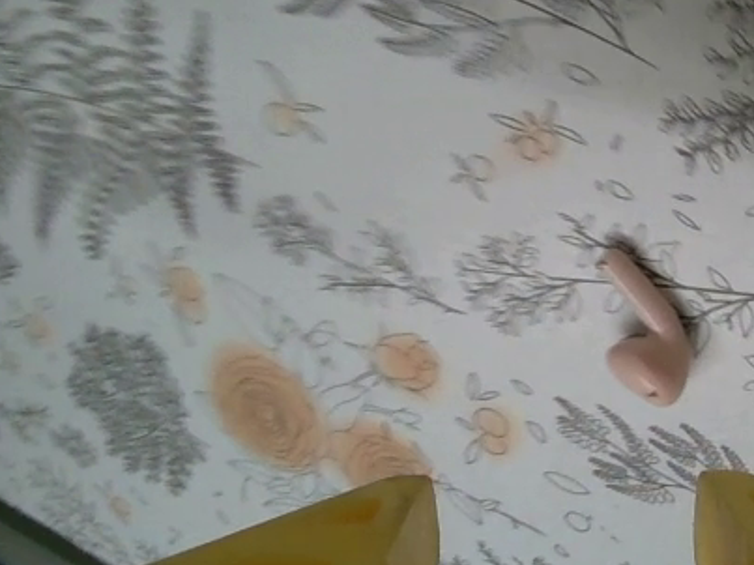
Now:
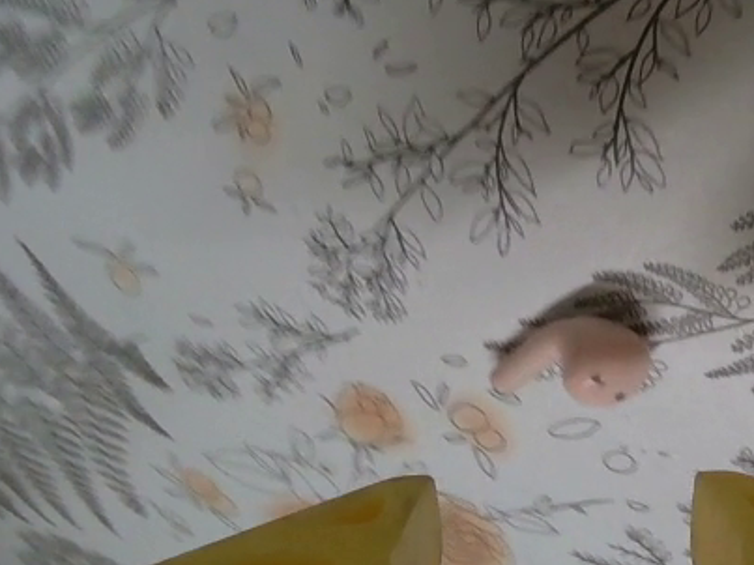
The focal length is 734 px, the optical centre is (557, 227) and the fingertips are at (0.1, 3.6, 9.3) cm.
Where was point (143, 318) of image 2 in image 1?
[267, 156]
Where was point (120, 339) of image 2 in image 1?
[226, 148]
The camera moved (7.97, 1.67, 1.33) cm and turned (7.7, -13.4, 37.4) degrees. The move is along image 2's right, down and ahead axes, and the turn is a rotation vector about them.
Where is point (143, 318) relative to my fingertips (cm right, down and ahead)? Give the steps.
Match in image 1: (267, 156)
Lens distortion: small
Corrected for the turn = (267, 156) rotated by (-7.7, 13.4, -37.4) degrees = (485, 378)
Disparity in x = 485 - 143 = 342 px
Pixels from centre = 485 - 557 = -72 px
Depth = (focal length * move right - pixels from centre * move ahead) / disparity = (734 * 7.97 - (-72) * 1.33) / 342 = (5849.98 - (-95.76)) / 342 = 5945.74 / 342 = 17.4 cm
Right of the camera = (x - centre x) * depth / focal length = (143 - 557) * 17.4 / 734 = -9.8 cm
Down from the camera = (y - centre y) * depth / focal length = (318 - 227) * 17.4 / 734 = 2.2 cm
Offset = (right, down, depth) - fingertips = (-9.8, 2.2, 17.4) - (0.1, 3.6, 9.3) = (-9.9, -1.4, 8.1) cm
Would closing now pinch that exact spot? no
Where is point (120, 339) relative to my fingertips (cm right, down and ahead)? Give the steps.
Match in image 1: (226, 148)
Lens distortion: small
Corrected for the turn = (226, 148) rotated by (-7.7, 13.4, -37.4) degrees = (452, 395)
Disparity in x = 452 - 120 = 332 px
Pixels from centre = 452 - 557 = -105 px
Depth = (focal length * move right - pixels from centre * move ahead) / disparity = (734 * 7.97 - (-105) * 1.33) / 332 = (5849.98 - (-139.65)) / 332 = 5989.63 / 332 = 18.0 cm
Right of the camera ~ -10.9 cm
Down from the camera ~ 2.8 cm
Offset = (right, down, depth) - fingertips = (-10.9, 2.8, 18.0) - (0.1, 3.6, 9.3) = (-11.0, -0.8, 8.7) cm
Would closing now pinch that exact spot? no
